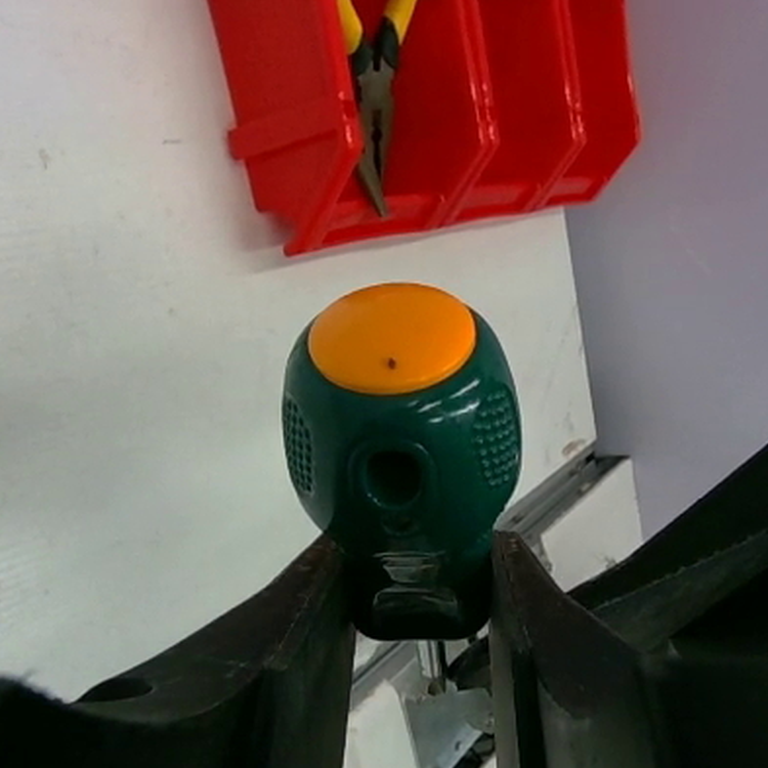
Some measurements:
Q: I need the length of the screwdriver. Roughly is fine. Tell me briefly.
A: Tip to tip, the screwdriver measures about 2 in.
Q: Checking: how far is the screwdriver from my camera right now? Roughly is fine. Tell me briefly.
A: The camera sees the screwdriver at a depth of 4 in.
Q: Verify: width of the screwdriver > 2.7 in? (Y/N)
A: N.
